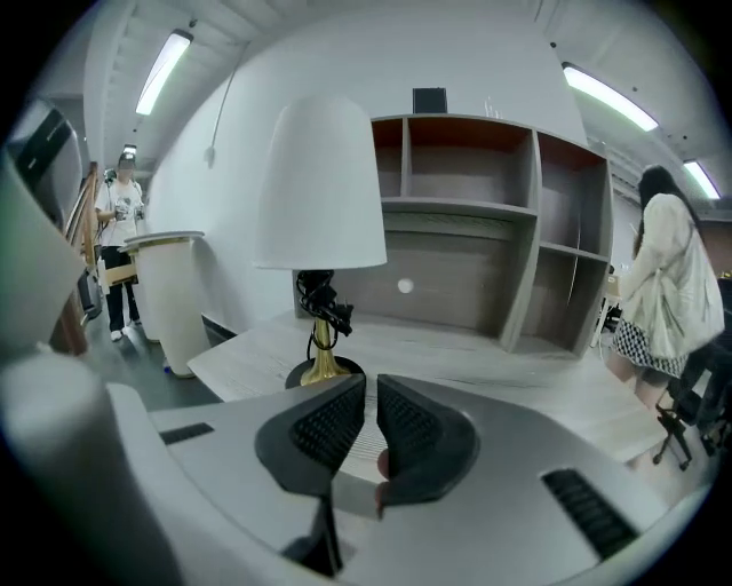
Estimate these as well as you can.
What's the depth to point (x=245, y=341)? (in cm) ~36.2 cm.
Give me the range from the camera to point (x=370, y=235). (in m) ~0.148 m.
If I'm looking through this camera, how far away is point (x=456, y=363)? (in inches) ~12.9 in.
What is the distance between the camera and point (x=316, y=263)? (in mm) ~128 mm.
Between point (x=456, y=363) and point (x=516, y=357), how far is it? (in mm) ~168 mm.
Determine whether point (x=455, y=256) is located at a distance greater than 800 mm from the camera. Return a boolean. False
